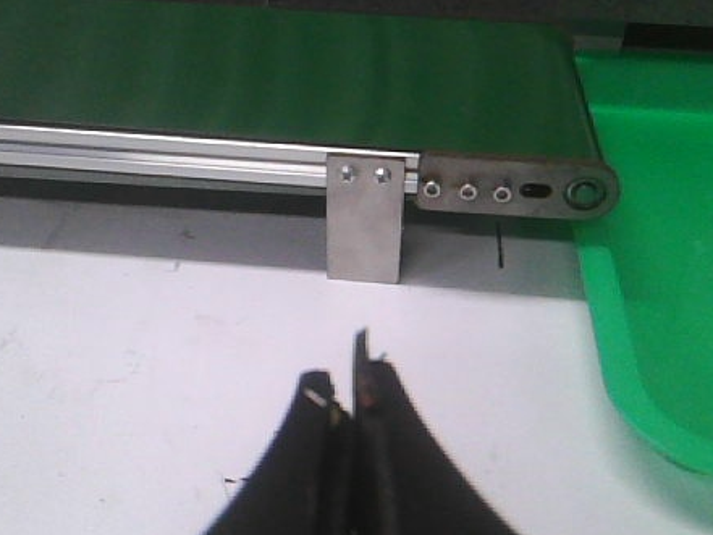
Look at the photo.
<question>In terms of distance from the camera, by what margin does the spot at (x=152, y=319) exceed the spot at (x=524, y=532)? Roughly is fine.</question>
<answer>75 mm</answer>
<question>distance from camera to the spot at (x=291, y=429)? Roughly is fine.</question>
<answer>95 mm</answer>
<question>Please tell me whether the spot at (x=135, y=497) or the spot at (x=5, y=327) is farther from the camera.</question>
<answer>the spot at (x=5, y=327)</answer>
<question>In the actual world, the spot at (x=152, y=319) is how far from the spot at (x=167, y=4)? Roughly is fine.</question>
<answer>196 mm</answer>
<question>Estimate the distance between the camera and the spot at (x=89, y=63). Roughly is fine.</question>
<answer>384 mm</answer>
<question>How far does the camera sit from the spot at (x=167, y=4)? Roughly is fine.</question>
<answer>442 mm</answer>
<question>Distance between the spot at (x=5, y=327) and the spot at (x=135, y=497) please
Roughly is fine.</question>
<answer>111 mm</answer>
